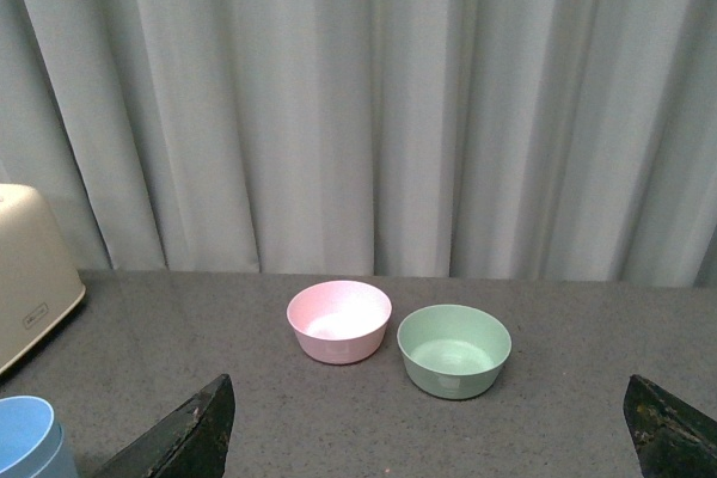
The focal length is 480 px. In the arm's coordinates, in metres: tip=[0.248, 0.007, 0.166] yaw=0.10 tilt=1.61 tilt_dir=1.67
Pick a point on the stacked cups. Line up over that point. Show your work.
Stacked cups: pixel (28, 460)
Where the gripper would land: below the picture
Gap right in the picture ≈ -0.246 m
Gap up in the picture ≈ 0.141 m
Picture right, in the arm's axes = (cos(yaw), sin(yaw)) = (cos(0.10), sin(0.10)) = (0.995, 0.100)
Picture up, in the arm's axes = (-sin(yaw), cos(yaw)) = (-0.100, 0.995)
Move = gap right × picture right + gap up × picture up = -0.246 × (0.995, 0.100) + 0.141 × (-0.100, 0.995) = (-0.259, 0.116) m
New position = tip + move = (0.248, 0.007) + (-0.259, 0.116) = (-0.011, 0.123) m
Distance to move = √((-0.259)² + 0.116²) = 0.284 m
Lined up before moving (within 0.02 m)? 0.284 ≥ 0.02, so no
